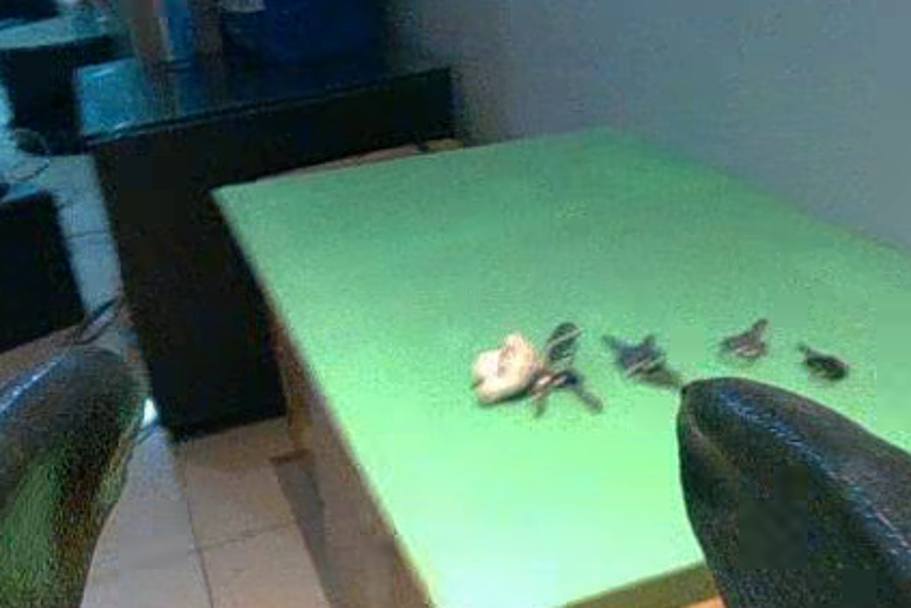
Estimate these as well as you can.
<question>Tell me if the pale fob would slide into a 0.096 m opening without touching the sides.
A) Yes
B) No</question>
<answer>A</answer>
